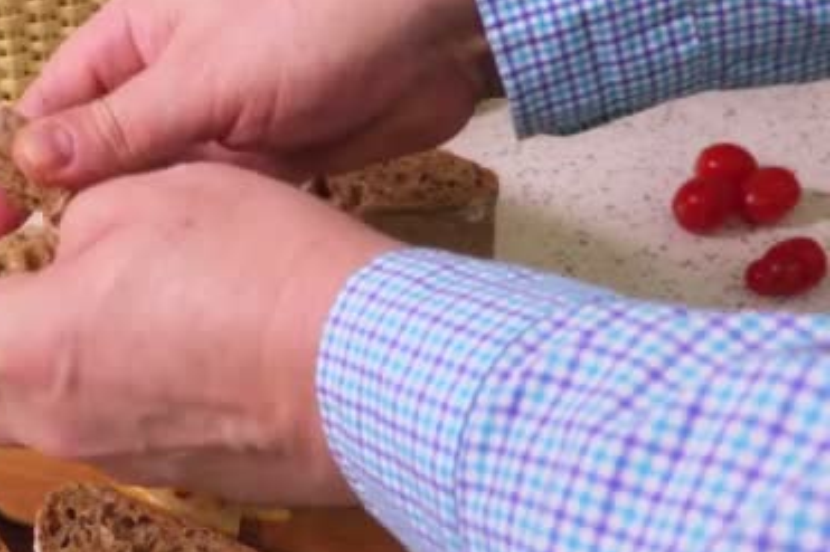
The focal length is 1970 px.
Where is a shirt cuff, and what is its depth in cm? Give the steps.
Pixel: (423, 383)
Edges: (383, 521), (459, 258)
Size in the image = sqrt((459 - 383)**2 + (521 - 258)**2) = 274 px
Physical size ~ 7.6 cm
Distance = focal length * physical size / size in the image = 1970 * 7.6 / 274 = 54.6 cm
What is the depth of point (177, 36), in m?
0.687
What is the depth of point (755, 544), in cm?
47.0
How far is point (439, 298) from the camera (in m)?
0.546
